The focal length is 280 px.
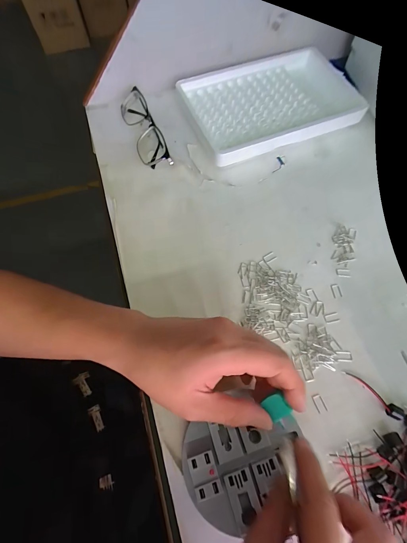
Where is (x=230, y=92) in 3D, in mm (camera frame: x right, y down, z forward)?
(41, -274, 430)

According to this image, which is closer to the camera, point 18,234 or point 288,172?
point 288,172

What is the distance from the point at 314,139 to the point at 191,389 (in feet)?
1.23

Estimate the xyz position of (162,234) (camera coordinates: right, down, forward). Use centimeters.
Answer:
(-5.0, -4.5, 34.6)

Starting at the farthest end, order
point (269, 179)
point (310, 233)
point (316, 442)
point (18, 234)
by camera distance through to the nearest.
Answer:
point (18, 234) > point (269, 179) > point (310, 233) > point (316, 442)

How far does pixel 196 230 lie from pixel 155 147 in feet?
0.48

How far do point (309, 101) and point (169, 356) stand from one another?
0.43 metres

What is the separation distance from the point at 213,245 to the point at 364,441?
239 millimetres

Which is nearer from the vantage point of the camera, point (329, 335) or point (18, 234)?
point (329, 335)

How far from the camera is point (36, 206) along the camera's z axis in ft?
4.41

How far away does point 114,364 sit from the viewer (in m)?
0.22

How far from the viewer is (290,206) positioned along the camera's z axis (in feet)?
1.17

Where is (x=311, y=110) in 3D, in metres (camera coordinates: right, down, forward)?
(0.158, -0.237, 0.412)

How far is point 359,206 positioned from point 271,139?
146mm

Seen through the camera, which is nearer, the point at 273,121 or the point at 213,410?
the point at 213,410

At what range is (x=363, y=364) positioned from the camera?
0.28 m

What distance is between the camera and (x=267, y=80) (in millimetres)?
444

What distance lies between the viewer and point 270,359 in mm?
193

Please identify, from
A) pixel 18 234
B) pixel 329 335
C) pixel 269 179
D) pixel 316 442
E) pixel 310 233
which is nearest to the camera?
pixel 316 442

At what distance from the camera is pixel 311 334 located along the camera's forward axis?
28.9cm

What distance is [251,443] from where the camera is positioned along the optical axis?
0.23m

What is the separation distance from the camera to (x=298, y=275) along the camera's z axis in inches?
12.54

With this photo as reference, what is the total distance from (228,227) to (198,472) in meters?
0.24
